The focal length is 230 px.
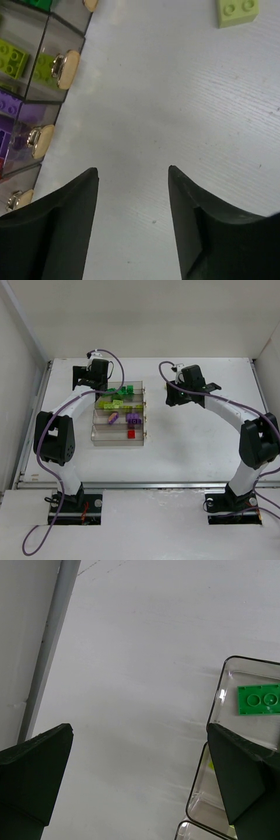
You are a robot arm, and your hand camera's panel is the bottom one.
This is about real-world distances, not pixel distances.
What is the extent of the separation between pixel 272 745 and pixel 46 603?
1.545ft

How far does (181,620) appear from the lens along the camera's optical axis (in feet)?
0.944

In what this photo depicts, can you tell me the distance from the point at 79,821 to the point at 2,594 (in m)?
0.379

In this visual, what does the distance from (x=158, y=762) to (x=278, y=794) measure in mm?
222

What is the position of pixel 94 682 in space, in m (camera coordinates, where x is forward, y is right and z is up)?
(0.336, -0.066, 0.026)

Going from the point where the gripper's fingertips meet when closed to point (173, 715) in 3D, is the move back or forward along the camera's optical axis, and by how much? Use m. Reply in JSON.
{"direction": "forward", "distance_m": 0.132}

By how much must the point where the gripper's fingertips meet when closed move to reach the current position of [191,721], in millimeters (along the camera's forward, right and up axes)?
(121, 63, -8)

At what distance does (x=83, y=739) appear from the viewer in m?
0.335

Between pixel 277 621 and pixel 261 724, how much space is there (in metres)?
0.113

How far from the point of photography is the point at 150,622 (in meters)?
0.307

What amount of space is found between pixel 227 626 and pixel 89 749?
0.244 meters

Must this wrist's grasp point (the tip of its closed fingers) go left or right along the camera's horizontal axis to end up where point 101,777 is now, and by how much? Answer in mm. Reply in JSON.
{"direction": "left", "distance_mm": 53}

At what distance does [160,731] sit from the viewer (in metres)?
0.286

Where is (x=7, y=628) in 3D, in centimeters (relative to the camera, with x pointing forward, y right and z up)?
(40.4, -23.2, 12.4)

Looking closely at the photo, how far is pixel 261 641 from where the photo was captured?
0.806ft

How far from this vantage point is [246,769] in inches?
3.55

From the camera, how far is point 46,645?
18.52 inches

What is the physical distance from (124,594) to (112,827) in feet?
1.063

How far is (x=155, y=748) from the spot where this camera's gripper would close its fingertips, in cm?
14.5

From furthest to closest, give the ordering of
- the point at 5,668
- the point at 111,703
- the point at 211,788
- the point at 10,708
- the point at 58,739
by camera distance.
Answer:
the point at 10,708 → the point at 5,668 → the point at 111,703 → the point at 211,788 → the point at 58,739

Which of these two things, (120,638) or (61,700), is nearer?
(120,638)

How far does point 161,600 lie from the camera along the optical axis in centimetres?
30.2

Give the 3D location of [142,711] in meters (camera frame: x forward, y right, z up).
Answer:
(0.299, 0.004, -0.015)

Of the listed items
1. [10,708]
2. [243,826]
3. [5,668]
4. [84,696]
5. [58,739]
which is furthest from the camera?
[10,708]

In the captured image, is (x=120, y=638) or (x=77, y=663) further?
(x=77, y=663)

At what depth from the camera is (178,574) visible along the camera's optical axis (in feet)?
0.970

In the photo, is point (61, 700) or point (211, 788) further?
point (61, 700)
